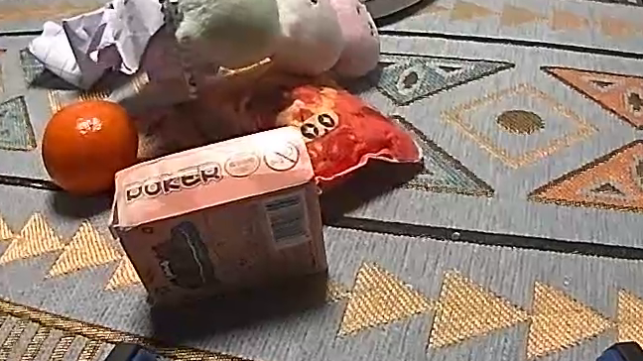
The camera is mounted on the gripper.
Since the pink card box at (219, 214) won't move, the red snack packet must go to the left in the image to meet it.
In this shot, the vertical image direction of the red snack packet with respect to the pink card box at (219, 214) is up.
